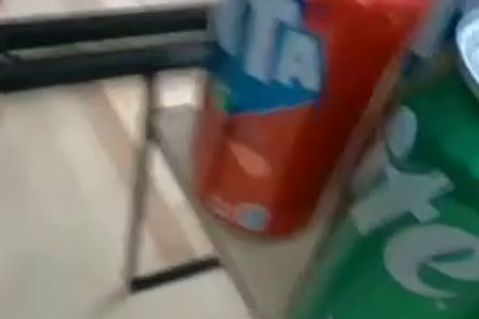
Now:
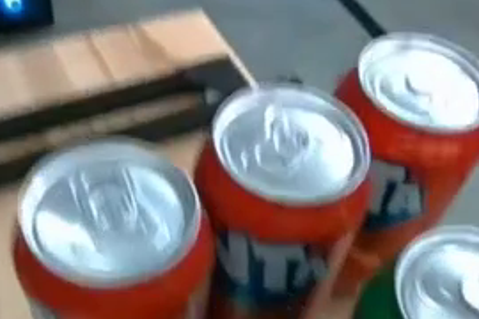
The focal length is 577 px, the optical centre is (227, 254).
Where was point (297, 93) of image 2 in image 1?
out of view
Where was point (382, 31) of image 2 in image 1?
hidden
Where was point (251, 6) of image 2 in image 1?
hidden
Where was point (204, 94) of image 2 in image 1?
hidden
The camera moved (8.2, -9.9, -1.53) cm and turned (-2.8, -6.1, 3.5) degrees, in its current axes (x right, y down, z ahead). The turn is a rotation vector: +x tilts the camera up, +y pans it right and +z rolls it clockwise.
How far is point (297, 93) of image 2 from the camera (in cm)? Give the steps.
In image 1: out of view, so can't triangulate
Depth ≈ 21.1 cm
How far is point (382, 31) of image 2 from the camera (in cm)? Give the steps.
In image 1: hidden, so can't triangulate
Depth ≈ 205.8 cm
